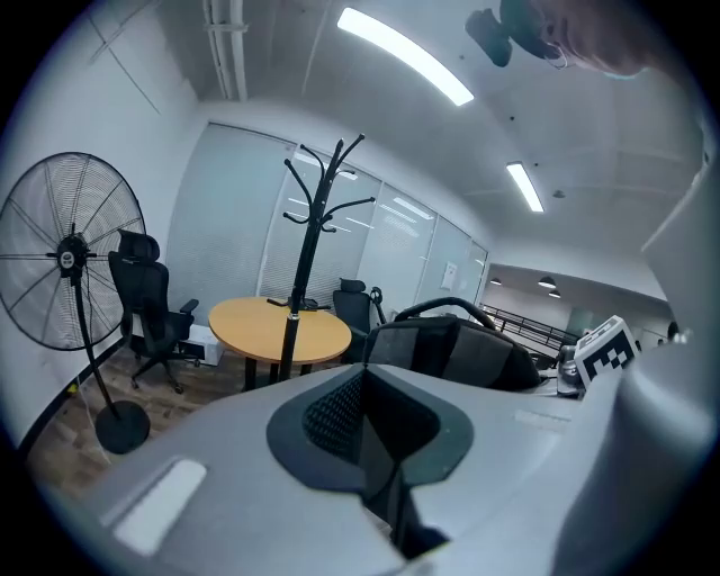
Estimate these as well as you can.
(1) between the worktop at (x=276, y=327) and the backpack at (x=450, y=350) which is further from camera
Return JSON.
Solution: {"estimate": "worktop"}
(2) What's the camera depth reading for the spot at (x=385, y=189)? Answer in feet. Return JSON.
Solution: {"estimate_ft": 6.3}
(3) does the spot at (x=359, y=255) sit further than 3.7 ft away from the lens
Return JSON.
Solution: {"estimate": true}
